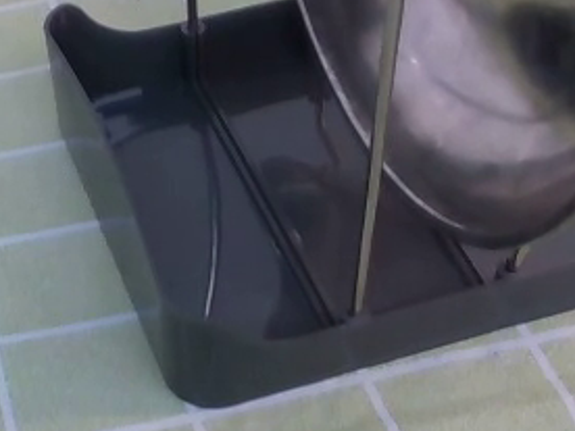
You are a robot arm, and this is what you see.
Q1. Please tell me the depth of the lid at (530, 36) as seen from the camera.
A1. 32 cm.

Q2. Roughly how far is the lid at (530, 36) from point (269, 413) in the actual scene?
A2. 12 cm.

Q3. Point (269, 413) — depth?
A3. 35 cm.

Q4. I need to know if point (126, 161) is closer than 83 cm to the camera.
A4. Yes.

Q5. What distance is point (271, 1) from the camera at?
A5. 45 cm.

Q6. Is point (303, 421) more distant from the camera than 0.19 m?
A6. Yes.

